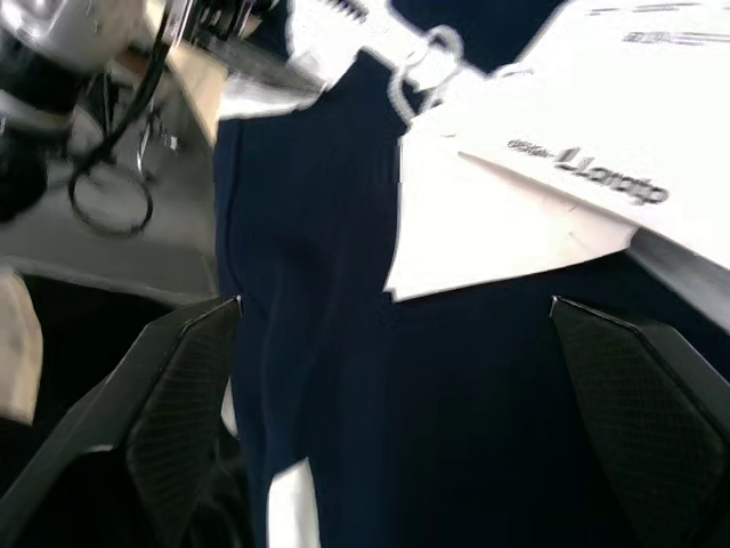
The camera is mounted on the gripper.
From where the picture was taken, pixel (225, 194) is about 23.3 centimetres away.
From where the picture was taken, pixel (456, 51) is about 15.2 centimetres away.
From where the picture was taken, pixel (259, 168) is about 22.6 centimetres away.
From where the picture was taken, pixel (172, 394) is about 6.6 centimetres away.
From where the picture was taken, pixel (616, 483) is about 7.8 centimetres away.
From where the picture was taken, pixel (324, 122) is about 20.2 centimetres away.
